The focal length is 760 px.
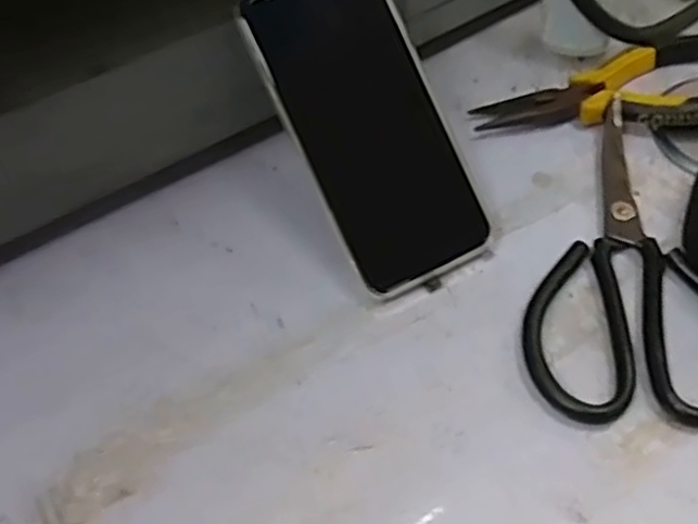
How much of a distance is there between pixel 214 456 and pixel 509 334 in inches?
5.86

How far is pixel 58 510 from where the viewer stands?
0.337 m

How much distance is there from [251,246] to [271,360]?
0.229 feet

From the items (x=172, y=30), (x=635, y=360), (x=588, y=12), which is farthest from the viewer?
(x=172, y=30)

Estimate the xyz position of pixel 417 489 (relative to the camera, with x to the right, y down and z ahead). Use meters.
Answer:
(0.030, 0.098, 0.323)

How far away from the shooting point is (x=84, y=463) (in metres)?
0.349

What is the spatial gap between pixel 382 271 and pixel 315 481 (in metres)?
0.109

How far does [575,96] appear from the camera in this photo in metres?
0.433

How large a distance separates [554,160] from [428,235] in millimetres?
97

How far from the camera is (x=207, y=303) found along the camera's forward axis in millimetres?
389

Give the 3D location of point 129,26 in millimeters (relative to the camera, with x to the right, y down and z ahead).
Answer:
(-143, -155, 509)

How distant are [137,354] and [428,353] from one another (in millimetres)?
141

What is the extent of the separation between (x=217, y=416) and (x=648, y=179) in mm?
263

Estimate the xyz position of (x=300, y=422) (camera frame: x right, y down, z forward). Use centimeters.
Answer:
(-2.2, 7.3, 34.6)

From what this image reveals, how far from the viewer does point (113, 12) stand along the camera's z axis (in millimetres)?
505

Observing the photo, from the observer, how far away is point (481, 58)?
0.477m

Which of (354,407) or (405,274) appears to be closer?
(354,407)

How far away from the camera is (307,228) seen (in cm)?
40.8

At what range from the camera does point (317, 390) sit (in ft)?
1.162

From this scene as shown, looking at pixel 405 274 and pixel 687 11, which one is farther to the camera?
pixel 687 11

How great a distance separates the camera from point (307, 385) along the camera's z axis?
35.6 cm

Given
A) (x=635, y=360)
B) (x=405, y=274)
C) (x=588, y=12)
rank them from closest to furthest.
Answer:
(x=635, y=360), (x=405, y=274), (x=588, y=12)
